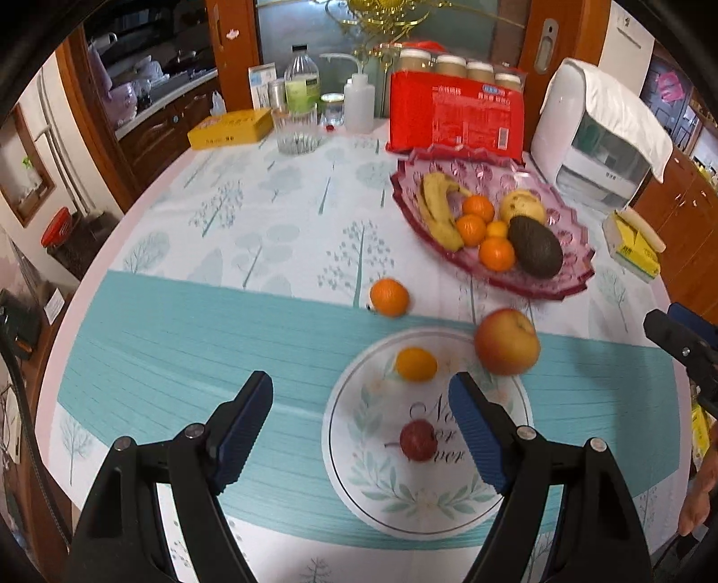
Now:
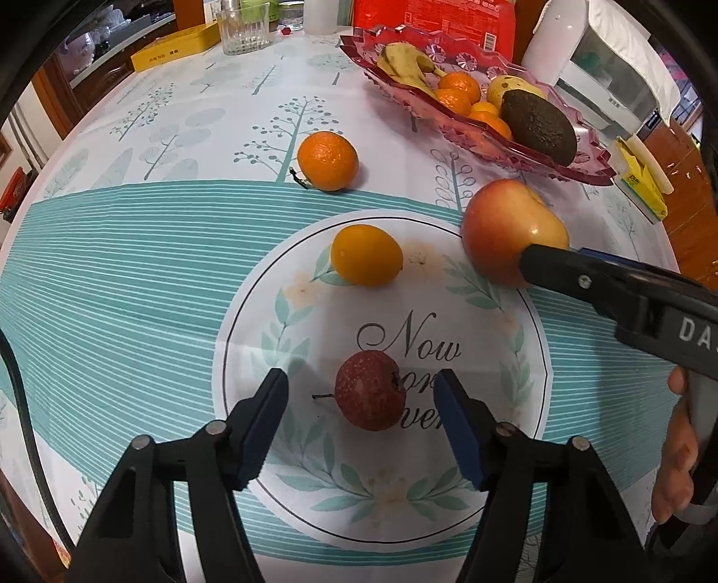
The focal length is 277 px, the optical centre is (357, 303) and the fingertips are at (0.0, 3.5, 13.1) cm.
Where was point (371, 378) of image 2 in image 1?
[420, 434]
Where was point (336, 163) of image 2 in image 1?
[396, 304]
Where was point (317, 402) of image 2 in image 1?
[386, 448]
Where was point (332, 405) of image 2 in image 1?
[395, 450]
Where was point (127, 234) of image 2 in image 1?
[240, 334]
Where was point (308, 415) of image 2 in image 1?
[381, 456]
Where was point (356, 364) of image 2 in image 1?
[411, 427]
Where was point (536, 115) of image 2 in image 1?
[532, 242]
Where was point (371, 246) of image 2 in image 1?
[418, 359]
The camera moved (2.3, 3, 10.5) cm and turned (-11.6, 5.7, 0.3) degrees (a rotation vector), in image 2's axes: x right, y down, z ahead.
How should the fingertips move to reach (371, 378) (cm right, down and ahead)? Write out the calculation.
Match in image 1: (420, 434)
Lens distortion: too large to triangulate
Depth by eye ≈ 10.8 cm
Right of the camera = (x − centre x) × depth / focal length = (371 − 357) × 10.8 / 277 = 0.5 cm
Down from the camera = (y − centre y) × depth / focal length = (378 − 303) × 10.8 / 277 = 2.9 cm
Offset = (right, down, depth) − fingertips = (0.5, 2.9, 10.8) − (0.0, 3.5, 13.1) = (0.5, -0.6, -2.3) cm
Would the fingertips close on that exact spot? maybe
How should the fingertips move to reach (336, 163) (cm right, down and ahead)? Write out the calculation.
Match in image 1: (396, 304)
Lens distortion: too large to triangulate
Depth by eye ≈ 14.4 cm
Right of the camera ≈ -1.2 cm
Down from the camera ≈ -8.1 cm
Offset = (right, down, depth) − fingertips = (-1.2, -8.1, 14.4) − (0.0, 3.5, 13.1) = (-1.2, -11.6, 1.3) cm
Would the fingertips close on that exact spot? no
